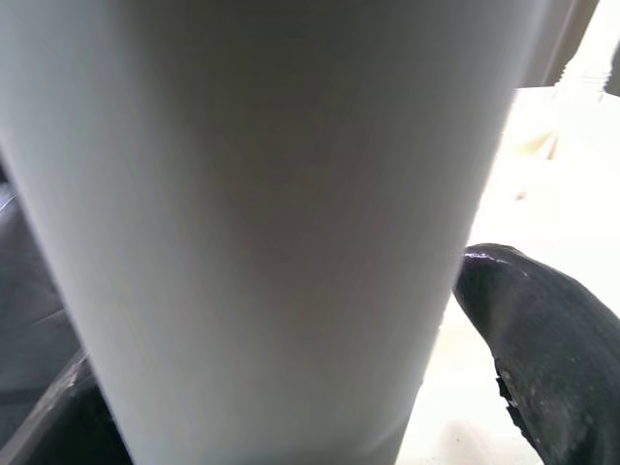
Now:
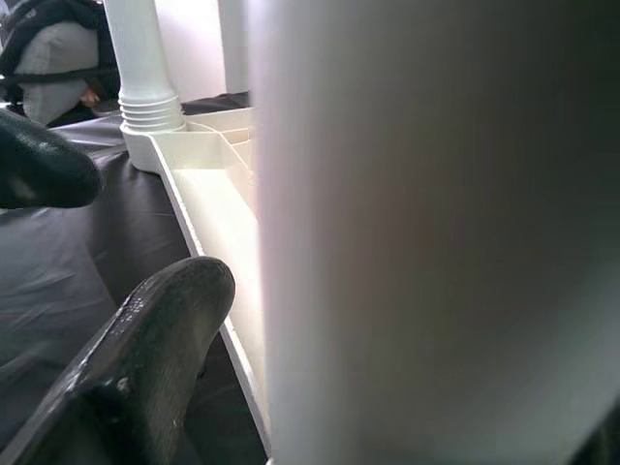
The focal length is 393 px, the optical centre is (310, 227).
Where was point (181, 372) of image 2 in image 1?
on the gripper
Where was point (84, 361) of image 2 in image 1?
on the gripper
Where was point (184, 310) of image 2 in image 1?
on the gripper
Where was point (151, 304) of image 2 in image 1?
on the gripper
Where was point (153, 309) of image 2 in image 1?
on the gripper
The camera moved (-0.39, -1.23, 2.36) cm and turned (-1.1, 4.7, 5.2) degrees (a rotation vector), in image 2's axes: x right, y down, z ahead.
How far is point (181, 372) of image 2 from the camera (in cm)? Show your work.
Same point in image 1: it moves with the camera, so can't triangulate
Depth by eye ≈ 7.6 cm
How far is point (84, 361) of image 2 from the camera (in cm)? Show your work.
Same point in image 1: it moves with the camera, so can't triangulate
Depth by eye ≈ 7.1 cm
